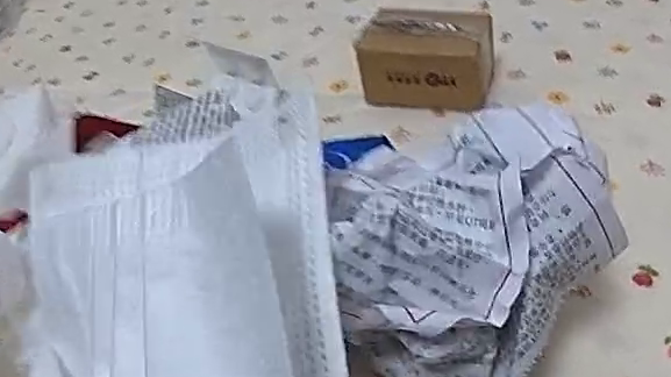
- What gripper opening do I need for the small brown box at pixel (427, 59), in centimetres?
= 4.9
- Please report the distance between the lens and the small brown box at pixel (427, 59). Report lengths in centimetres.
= 24.4
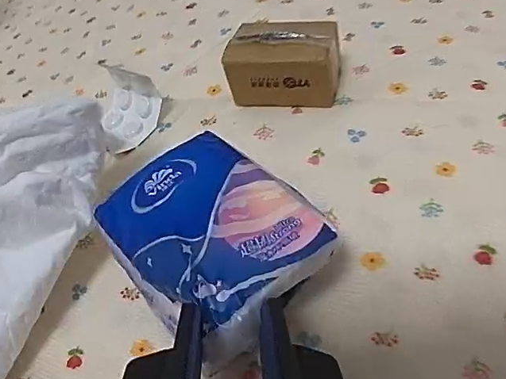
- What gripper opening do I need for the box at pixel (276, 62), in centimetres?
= 5.0
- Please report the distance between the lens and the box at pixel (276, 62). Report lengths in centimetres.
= 19.7
